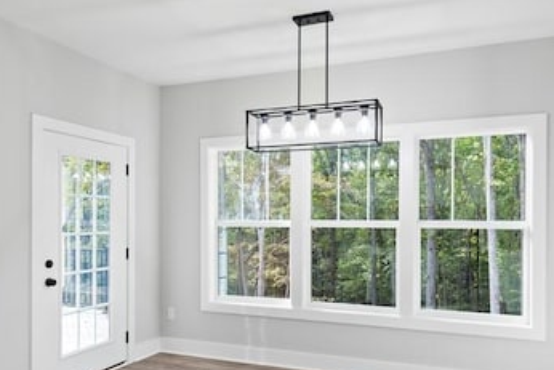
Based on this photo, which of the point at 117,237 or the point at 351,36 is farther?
the point at 117,237

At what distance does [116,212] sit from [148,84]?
1354 millimetres

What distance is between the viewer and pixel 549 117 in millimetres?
3855

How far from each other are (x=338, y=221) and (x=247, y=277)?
3.65 ft

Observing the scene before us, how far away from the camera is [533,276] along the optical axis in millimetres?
3832

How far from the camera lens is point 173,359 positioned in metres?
4.87

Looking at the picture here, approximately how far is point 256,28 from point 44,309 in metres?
2.62

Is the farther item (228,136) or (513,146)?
(228,136)

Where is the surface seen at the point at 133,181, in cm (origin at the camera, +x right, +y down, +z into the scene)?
(-135, -2, 489)

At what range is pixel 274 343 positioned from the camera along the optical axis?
4.69 meters

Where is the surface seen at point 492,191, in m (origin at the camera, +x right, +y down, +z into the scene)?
(1.72, 0.05, 4.07)

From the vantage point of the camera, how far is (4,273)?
11.7 feet

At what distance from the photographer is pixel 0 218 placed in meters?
3.56

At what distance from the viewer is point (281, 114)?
11.1 ft

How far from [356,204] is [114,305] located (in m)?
2.37

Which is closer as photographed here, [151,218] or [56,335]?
[56,335]

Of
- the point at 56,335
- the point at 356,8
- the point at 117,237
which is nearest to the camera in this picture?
the point at 356,8

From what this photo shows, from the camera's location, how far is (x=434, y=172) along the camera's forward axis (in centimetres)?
425

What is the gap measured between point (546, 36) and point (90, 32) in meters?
3.41

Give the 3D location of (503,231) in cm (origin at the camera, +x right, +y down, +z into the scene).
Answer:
(181, 37, 404)

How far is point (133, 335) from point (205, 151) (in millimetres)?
1887

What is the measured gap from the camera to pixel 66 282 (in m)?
4.14

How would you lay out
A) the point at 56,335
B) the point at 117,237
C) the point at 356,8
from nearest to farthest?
the point at 356,8, the point at 56,335, the point at 117,237
